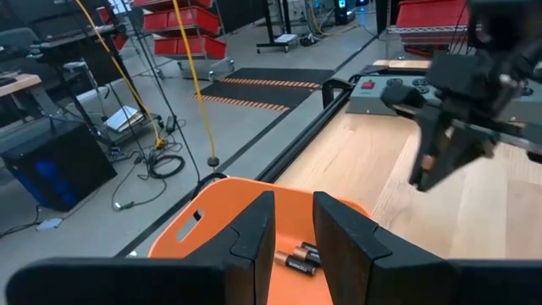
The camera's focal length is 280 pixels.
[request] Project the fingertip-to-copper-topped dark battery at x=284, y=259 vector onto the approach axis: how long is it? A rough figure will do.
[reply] 162 mm forward.
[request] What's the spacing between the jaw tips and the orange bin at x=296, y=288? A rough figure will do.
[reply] 223 mm in a straight line.
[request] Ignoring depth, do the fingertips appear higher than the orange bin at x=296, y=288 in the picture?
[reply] Yes.
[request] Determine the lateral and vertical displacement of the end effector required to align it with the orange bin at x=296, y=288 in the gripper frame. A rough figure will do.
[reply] Move the gripper 15 mm right and 180 mm down.
